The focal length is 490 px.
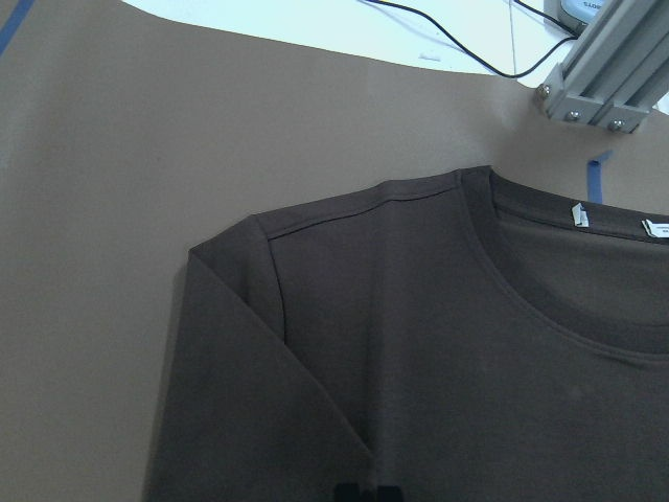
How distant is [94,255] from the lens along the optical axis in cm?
26.2

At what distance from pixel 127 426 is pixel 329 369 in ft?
0.327

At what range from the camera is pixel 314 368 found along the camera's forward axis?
9.82 inches

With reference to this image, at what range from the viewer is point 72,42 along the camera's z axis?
0.323 meters

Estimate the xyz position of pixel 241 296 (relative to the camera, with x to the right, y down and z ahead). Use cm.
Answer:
(-5.0, 2.3, 26.1)

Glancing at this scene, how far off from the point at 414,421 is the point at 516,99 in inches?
9.53

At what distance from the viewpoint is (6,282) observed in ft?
0.817

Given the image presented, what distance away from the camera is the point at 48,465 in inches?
8.52

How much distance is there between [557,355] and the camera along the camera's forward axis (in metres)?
0.269

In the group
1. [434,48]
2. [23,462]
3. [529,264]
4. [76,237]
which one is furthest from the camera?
[434,48]

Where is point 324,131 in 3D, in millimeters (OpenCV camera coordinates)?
(-7, -80, 319)

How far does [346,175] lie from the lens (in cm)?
30.7

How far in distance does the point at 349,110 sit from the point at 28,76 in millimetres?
206

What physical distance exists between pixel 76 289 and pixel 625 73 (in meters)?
0.347

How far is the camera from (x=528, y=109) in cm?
34.9

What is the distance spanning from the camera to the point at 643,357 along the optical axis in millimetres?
275

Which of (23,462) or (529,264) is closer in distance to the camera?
(23,462)

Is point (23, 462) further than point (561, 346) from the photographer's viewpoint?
No

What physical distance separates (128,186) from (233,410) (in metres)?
0.144

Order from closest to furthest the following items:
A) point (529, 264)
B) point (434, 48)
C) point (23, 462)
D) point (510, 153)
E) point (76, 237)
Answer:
1. point (23, 462)
2. point (76, 237)
3. point (529, 264)
4. point (510, 153)
5. point (434, 48)

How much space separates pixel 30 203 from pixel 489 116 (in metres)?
0.296

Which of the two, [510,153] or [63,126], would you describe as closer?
[63,126]

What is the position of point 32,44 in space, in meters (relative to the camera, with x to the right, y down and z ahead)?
(-0.199, -0.138, 0.318)
